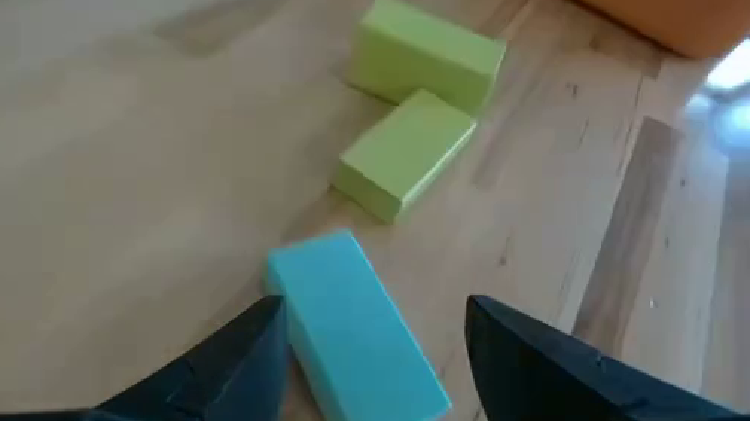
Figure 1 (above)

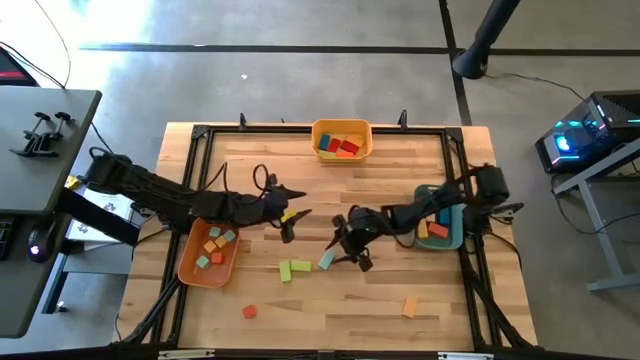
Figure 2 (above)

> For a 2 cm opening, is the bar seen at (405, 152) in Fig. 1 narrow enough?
nope
